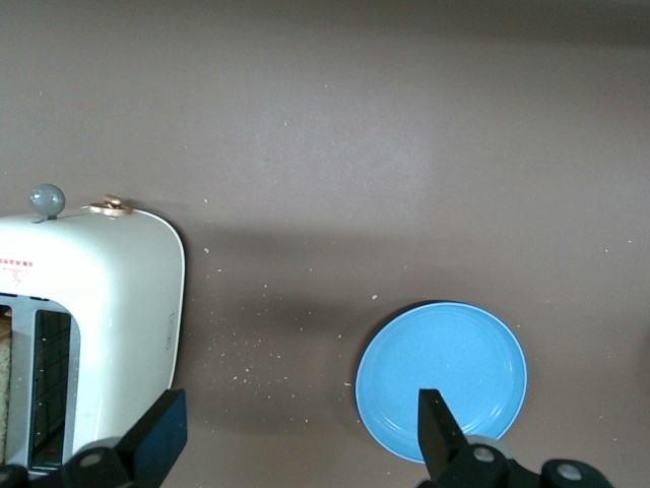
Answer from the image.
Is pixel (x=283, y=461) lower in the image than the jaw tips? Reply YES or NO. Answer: YES
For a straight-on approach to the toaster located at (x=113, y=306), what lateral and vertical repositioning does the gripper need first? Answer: Left: 14.9 cm, then up: 0.8 cm
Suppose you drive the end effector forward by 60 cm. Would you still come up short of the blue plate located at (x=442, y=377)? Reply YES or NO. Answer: NO
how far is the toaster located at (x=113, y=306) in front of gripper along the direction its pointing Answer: 12.5 cm
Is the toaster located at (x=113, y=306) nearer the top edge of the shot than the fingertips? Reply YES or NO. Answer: YES
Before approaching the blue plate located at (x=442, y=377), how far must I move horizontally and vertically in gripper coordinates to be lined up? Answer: Right: 14.5 cm, then down: 11.8 cm
